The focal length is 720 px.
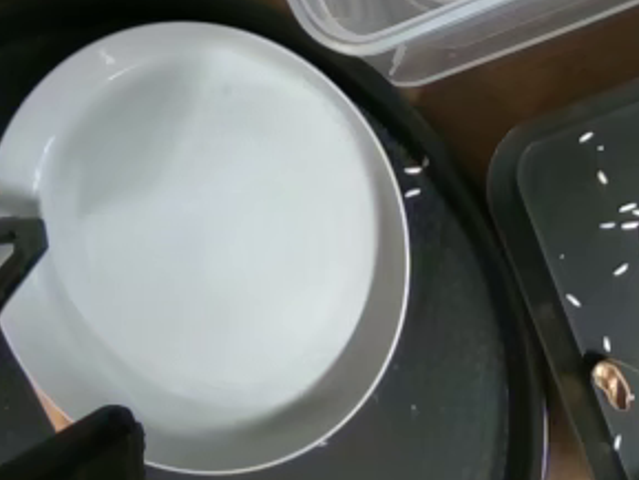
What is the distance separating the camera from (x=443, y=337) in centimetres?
29.9

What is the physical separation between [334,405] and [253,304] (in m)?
0.06

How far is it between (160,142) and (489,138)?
14.1cm

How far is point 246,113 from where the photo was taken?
307 millimetres

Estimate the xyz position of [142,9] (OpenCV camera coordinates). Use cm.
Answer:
(-7.2, -9.6, 30.6)

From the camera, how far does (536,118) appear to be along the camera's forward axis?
27.5 cm

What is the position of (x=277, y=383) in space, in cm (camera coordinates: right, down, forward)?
(-1.6, 6.2, 32.4)

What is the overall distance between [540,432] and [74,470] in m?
0.23

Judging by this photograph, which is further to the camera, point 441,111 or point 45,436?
point 45,436

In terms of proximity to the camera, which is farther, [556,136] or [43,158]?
[43,158]

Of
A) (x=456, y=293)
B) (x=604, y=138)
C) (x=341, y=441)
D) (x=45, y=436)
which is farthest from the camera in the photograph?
(x=45, y=436)

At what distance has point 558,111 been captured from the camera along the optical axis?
0.27m

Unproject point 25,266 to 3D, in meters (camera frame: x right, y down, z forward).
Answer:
(-0.116, 0.010, 0.312)

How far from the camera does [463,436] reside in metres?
0.30

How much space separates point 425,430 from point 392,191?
0.10 m

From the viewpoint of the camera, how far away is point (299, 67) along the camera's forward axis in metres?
0.28

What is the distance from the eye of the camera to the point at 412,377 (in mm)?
306

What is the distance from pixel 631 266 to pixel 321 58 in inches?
5.86

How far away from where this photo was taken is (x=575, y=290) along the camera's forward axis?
281 mm

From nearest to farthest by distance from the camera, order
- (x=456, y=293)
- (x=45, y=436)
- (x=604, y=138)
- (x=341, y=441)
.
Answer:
(x=604, y=138), (x=456, y=293), (x=341, y=441), (x=45, y=436)

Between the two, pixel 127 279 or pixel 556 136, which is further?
pixel 127 279

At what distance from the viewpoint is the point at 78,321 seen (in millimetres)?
348

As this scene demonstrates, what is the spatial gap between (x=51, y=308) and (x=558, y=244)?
22.5 centimetres
